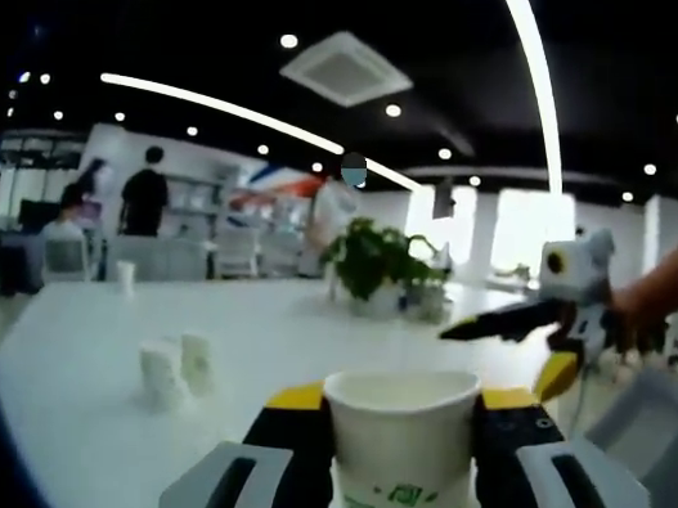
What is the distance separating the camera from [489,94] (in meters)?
2.276

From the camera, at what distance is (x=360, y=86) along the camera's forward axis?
88.43 inches

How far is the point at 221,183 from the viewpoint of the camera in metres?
4.892

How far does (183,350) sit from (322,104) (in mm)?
3845

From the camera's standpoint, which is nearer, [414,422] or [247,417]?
[414,422]

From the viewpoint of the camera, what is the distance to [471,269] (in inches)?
190.50

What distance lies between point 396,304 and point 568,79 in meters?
2.641

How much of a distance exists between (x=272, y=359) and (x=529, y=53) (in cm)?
223.1

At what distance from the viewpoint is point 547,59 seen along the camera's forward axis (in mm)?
1384

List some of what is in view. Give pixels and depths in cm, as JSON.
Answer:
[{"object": "cup", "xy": [402, 467], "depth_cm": 6.9}]

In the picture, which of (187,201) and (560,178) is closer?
(560,178)

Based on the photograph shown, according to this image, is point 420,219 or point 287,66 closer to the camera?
point 287,66

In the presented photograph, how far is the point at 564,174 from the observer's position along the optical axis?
3.169 meters

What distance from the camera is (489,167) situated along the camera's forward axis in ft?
13.297

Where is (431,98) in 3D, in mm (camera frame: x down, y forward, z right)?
(-1854, 2720, 990)

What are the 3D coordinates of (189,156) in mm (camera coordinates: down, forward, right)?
(-1805, 4362, -2873)

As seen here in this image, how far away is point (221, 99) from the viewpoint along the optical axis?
322.6 cm

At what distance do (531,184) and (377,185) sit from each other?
11.470 ft
